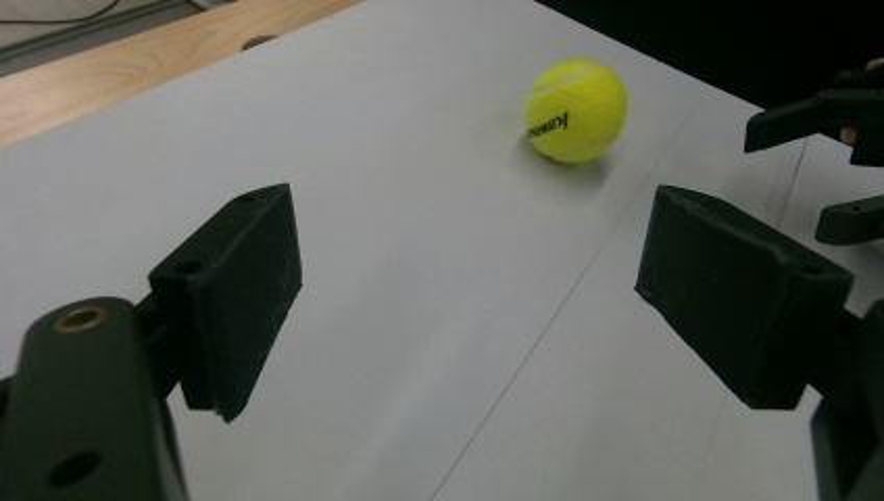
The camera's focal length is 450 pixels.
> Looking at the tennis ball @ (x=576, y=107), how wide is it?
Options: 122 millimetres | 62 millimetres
62 millimetres
